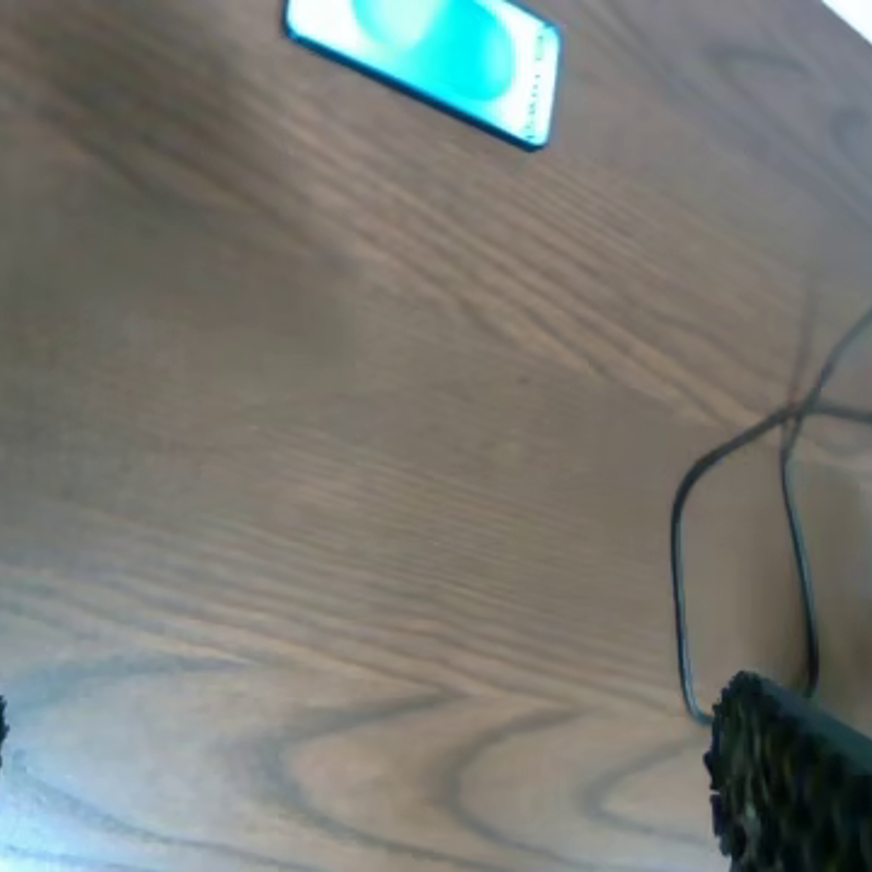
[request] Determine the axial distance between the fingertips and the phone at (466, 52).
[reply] 37.4 cm or so.
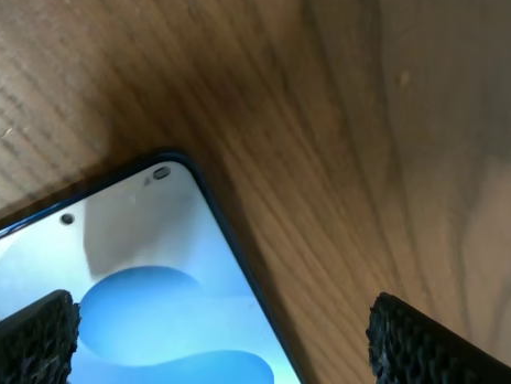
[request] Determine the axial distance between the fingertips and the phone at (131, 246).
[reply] 2.1 cm or so.
